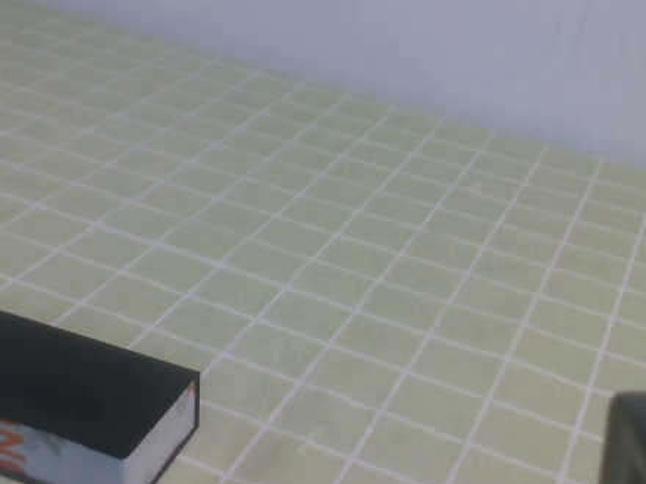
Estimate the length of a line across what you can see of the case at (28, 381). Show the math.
Real span ≈ 7.6 cm
Edge pixels: (0, 473), (46, 324)
Apparent span = √((46 - 0)² + (473 - 324)²) = 156 px
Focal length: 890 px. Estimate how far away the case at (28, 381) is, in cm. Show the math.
Depth = focal length × real span / apparent span = 890 × 7.6 / 156 = 43.4 cm
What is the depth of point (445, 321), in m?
0.555
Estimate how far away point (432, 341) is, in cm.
53.6
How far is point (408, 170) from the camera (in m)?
0.727
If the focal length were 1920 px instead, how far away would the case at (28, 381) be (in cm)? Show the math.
Depth = focal length × real span / apparent span = 1920 × 7.6 / 156 = 93.5 cm
